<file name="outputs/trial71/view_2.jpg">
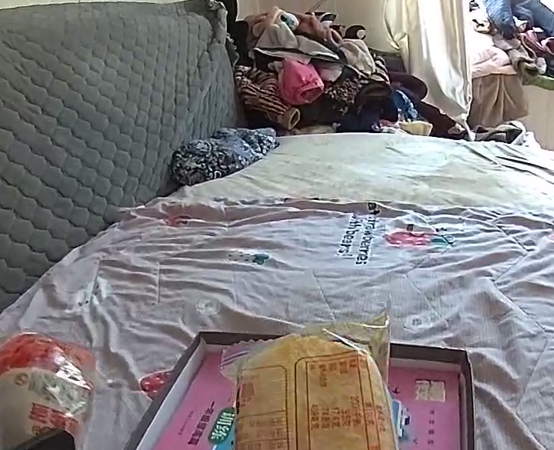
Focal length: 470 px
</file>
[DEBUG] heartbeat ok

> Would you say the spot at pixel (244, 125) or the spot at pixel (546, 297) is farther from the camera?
The spot at pixel (244, 125)
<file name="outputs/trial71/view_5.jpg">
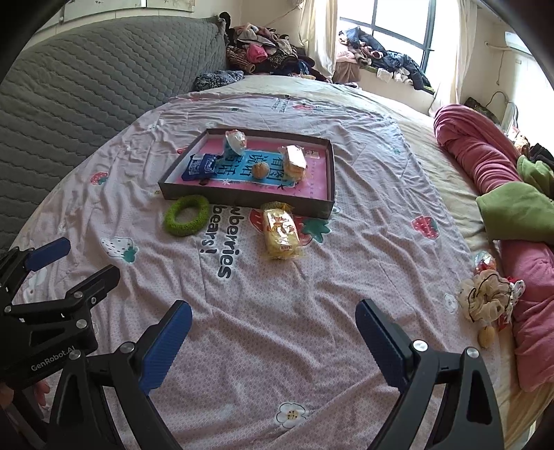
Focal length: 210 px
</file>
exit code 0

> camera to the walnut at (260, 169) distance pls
Approx. 36.2 centimetres
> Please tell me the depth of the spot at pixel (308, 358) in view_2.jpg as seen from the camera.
Approx. 11.4 centimetres
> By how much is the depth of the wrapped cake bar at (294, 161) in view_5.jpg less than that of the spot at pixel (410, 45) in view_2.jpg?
198.1 centimetres
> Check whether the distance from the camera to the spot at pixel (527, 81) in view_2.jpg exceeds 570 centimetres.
Nope
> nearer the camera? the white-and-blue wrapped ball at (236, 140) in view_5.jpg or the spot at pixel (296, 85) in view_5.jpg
The white-and-blue wrapped ball at (236, 140) in view_5.jpg
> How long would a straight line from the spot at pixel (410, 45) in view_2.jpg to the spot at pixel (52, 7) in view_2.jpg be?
Approx. 182.1 centimetres
